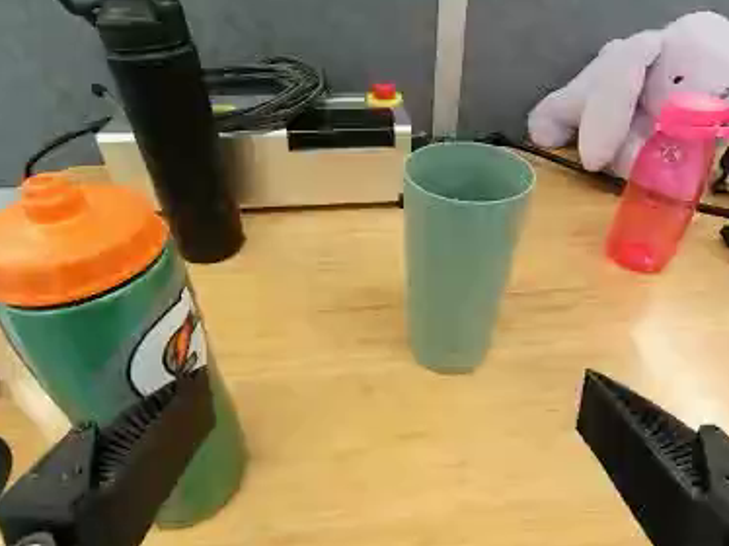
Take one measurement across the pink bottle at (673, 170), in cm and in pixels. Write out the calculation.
Physical span ≈ 17.8 cm
Edge pixels: (618, 263), (717, 98)
Apparent span = √((717 − 618)² + (263 − 98)²) = 192 px
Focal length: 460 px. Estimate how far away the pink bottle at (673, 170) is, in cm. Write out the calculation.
Distance = focal length × physical span ÷ apparent span = 460 × 17.8 ÷ 192 = 42.6 cm
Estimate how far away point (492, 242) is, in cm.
30.1
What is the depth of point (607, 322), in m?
0.440
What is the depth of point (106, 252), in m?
0.181
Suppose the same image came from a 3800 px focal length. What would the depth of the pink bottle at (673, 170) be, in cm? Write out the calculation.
Distance = focal length × physical span ÷ apparent span = 3800 × 17.8 ÷ 192 = 352.3 cm
